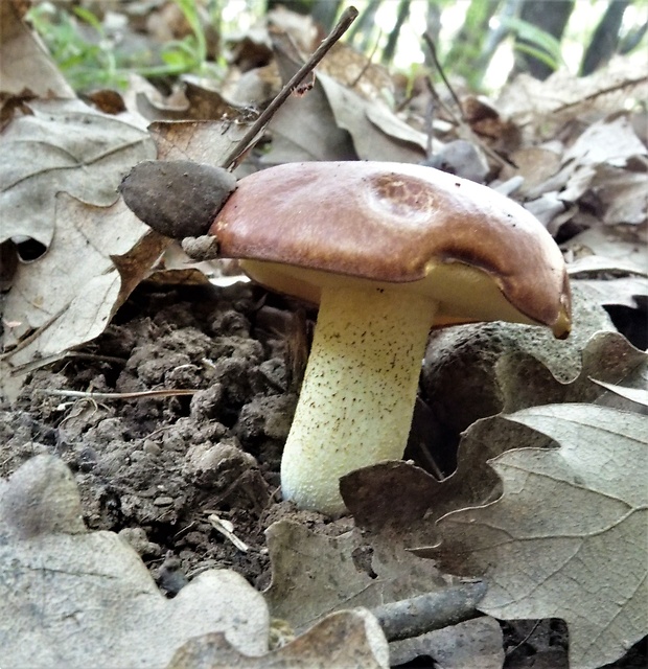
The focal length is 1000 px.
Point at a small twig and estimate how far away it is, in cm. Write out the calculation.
Position in the image: (292, 87)
Edge pixels: (223, 166), (356, 9)
Apparent size = √((356 - 223)² + (166 - 9)²) = 206 px
Physical size ≈ 5.0 cm
Distance from the camera = focal length · physical size / apparent size = 1000 · 5.0 / 206 = 24.3 cm
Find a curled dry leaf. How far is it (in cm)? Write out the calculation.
Position in the image: (485, 443)
Edge pixels: (364, 527), (629, 343)
Apparent size = √((629 - 364)² + (527 - 343)²) = 323 px
Physical size ≈ 7.2 cm
Distance from the camera = focal length · physical size / apparent size = 1000 · 7.2 / 323 = 22.3 cm
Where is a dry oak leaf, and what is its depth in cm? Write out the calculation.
Position in the image: (338, 573)
Edge pixels: (273, 573), (444, 581)
Apparent size = √((444 - 273)² + (581 - 573)²) = 171 px
Physical size ≈ 3.6 cm
Distance from the camera = focal length · physical size / apparent size = 1000 · 3.6 / 171 = 21.1 cm
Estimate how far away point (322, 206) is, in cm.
21.1
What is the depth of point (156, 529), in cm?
22.5
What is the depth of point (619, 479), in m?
0.21
